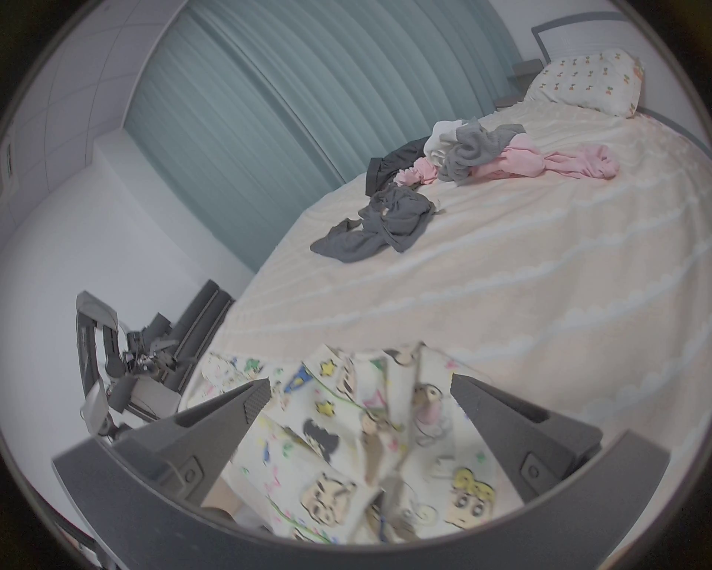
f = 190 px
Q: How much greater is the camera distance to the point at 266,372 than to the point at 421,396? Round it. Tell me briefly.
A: 0.16 m more distance.
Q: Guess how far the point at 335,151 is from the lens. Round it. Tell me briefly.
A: About 1.26 m.
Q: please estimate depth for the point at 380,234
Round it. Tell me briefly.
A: Looks like 0.33 m.
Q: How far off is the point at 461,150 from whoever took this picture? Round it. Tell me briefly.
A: The point at 461,150 sits about 0.29 m away.
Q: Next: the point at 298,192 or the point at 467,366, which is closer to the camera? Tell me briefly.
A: The point at 467,366 is closer.
